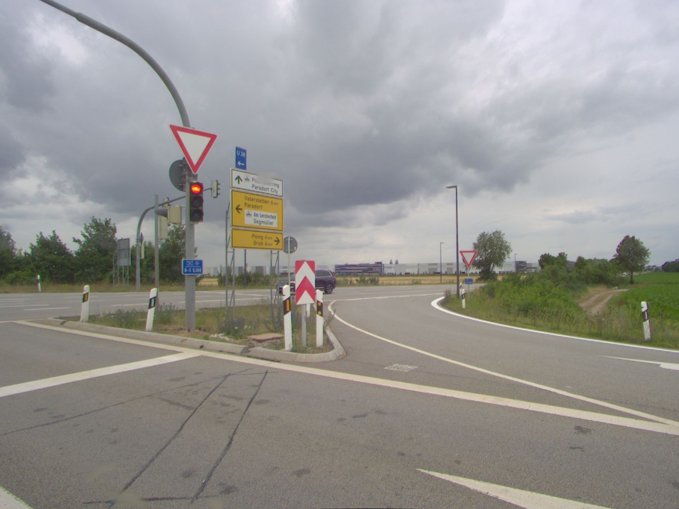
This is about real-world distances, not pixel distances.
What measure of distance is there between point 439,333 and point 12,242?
44.6m

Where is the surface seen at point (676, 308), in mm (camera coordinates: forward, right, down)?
(27605, 23572, 3641)

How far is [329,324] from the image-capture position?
9725 millimetres

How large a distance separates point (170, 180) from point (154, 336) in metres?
3.43

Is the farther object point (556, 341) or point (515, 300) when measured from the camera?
point (515, 300)

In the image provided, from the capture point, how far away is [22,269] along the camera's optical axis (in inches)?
1504

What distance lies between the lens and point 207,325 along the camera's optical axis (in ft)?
35.7

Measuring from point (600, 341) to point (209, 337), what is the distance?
9.31 metres

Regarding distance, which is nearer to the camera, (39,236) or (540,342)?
(540,342)

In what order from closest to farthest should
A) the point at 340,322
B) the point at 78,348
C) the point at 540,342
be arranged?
the point at 78,348 → the point at 540,342 → the point at 340,322

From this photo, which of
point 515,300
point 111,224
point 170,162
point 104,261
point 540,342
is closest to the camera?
point 540,342

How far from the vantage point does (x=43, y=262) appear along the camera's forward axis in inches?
1557

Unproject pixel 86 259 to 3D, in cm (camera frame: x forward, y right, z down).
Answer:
(4021, -2334, 47)

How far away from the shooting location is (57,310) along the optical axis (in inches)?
607

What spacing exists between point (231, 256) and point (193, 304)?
7.40m

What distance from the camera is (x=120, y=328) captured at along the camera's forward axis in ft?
32.9

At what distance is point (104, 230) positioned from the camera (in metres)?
43.0

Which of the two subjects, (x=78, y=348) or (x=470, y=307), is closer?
(x=78, y=348)

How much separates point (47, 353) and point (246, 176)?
7.03m

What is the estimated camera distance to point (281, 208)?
46.1 ft

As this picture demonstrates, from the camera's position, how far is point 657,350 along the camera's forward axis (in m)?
8.55

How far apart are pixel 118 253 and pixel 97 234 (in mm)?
4300

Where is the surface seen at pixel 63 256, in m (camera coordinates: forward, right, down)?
(40.53, -25.58, 0.19)
